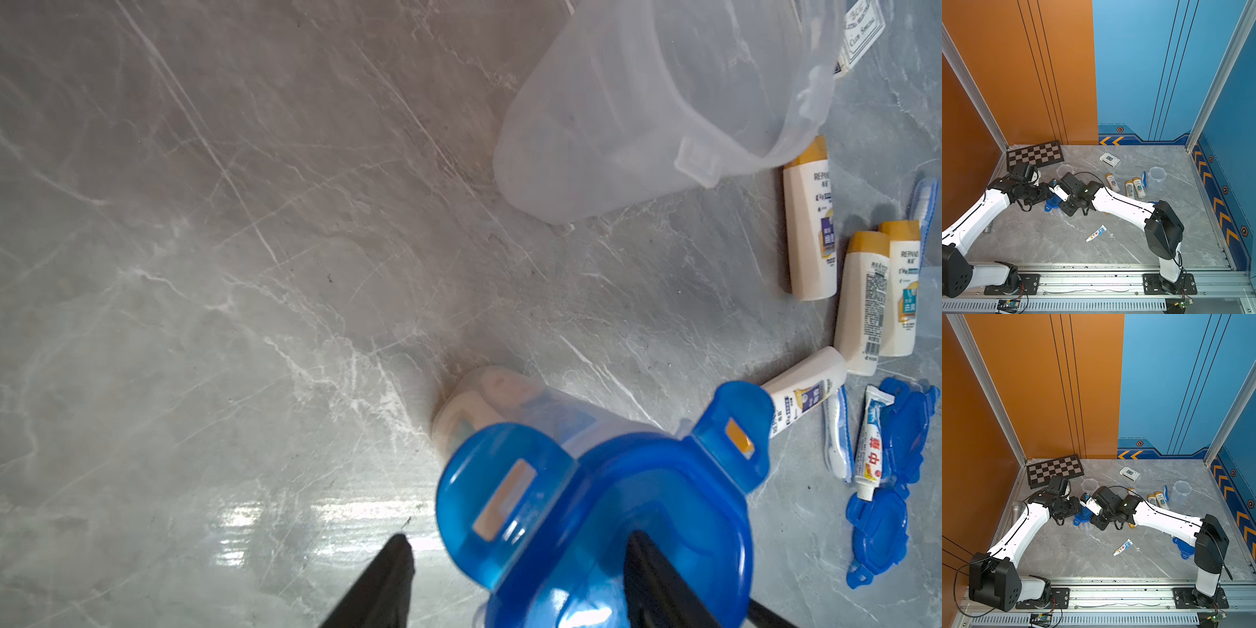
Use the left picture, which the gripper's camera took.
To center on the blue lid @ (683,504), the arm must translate right.
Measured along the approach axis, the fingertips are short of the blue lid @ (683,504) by 11 millimeters.
